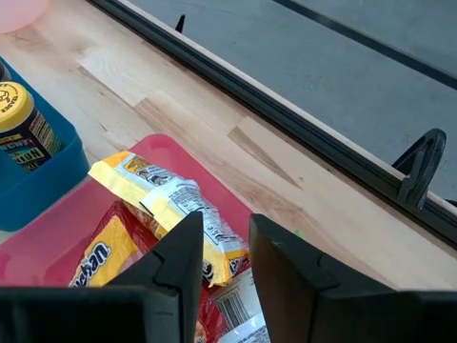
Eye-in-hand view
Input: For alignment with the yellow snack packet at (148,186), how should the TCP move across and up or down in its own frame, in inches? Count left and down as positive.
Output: (+1.7, +0.9)
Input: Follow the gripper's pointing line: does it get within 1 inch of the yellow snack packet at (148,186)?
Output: no
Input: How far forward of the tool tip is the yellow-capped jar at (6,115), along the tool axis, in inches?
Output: 6.1
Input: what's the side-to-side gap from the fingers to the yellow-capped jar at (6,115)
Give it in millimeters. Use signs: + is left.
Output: +169
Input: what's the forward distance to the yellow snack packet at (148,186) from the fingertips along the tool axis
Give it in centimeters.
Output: 9.3
